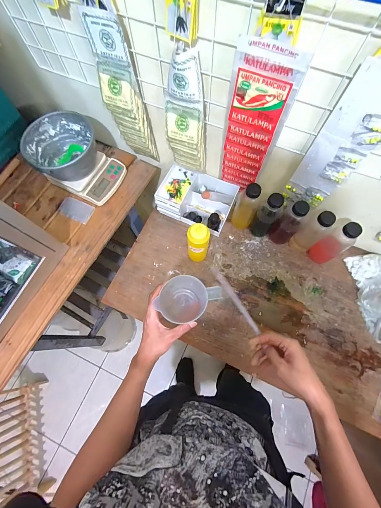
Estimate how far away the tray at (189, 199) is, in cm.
79.5
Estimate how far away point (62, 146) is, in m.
0.65
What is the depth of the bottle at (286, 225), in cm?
71.1
